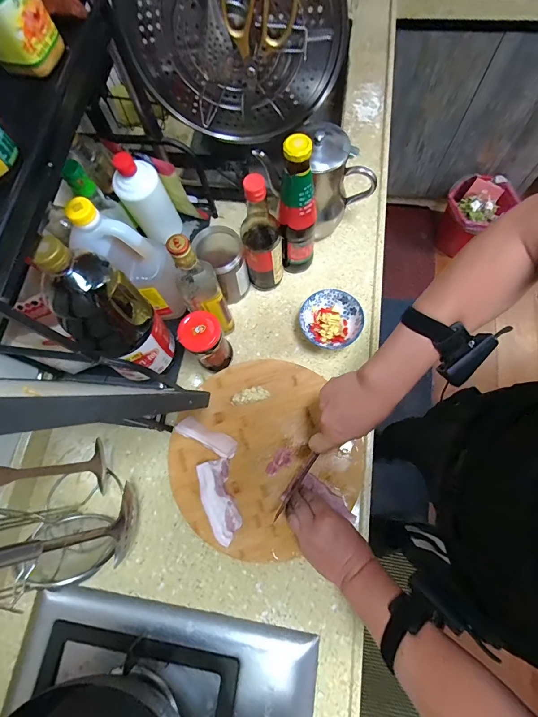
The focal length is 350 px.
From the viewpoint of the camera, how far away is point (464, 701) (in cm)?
30.5

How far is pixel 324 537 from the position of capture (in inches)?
17.79

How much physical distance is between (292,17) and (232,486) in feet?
2.200

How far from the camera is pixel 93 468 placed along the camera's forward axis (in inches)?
20.34

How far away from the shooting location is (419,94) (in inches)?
47.13

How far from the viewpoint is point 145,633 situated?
52.2 centimetres

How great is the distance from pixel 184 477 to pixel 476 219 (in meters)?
1.472

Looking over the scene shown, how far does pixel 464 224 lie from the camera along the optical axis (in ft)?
4.640

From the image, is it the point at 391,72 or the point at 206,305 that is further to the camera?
the point at 391,72

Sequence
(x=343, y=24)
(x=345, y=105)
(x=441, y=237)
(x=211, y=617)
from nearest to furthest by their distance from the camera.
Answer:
(x=343, y=24) < (x=211, y=617) < (x=345, y=105) < (x=441, y=237)

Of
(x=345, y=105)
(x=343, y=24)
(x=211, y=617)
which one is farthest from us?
(x=345, y=105)

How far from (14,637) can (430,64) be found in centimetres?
173.9

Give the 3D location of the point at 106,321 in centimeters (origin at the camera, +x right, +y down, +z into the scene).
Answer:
(-20.4, -4.7, 44.1)

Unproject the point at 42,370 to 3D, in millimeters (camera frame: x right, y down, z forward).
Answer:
(-376, 20, 582)

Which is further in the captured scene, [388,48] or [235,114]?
[388,48]

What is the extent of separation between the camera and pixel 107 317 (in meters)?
0.436

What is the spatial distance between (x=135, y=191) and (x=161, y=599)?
2.165ft

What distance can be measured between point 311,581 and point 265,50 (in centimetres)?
78.2

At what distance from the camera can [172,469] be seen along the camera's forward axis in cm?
58.7

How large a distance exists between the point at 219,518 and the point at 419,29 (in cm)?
139.0

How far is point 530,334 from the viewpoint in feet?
4.745

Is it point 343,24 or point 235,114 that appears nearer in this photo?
point 343,24

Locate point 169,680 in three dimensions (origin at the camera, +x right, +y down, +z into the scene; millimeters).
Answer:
(-144, 464, 504)
